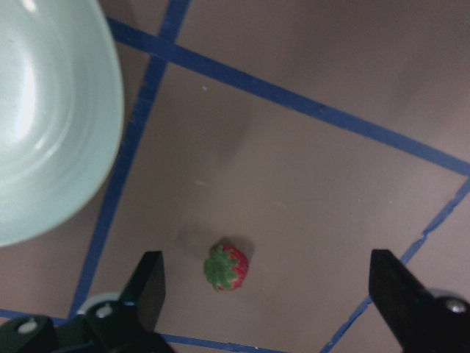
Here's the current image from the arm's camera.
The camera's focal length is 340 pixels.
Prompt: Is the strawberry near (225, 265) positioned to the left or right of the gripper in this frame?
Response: Left.

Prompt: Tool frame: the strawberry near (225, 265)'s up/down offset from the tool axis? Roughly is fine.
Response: 39 mm down.

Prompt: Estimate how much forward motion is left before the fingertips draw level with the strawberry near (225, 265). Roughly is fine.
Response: Approx. 71 mm.

